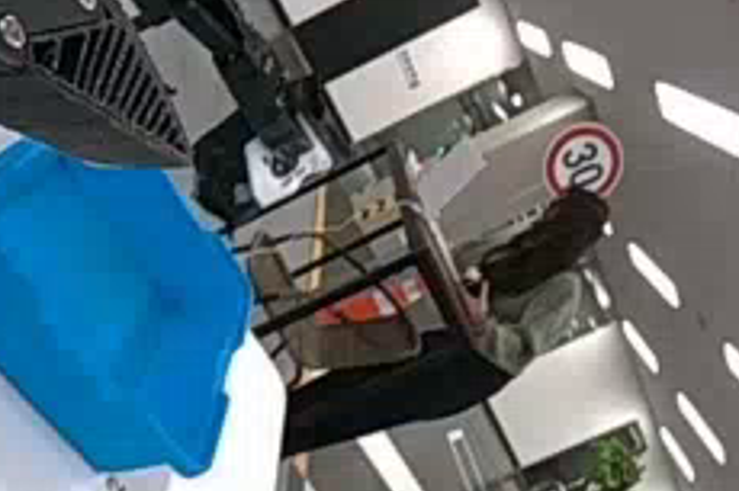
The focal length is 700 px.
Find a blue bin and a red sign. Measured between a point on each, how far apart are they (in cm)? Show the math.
Blue bin: pixel (91, 290), depth: about 59.1 cm
Red sign: pixel (583, 165), depth: about 374.5 cm
Gap in the image plane: about 141.4 cm
Depth gap = 374.5 - 59.1 = 315.4 cm
Total distance = sqrt(gap in the image plane^2 + depth gap^2) = sqrt(141.4^2 + 315.4^2) = 345.6 cm
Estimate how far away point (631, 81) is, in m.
4.860
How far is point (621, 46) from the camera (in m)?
4.743
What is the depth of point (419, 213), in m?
2.013
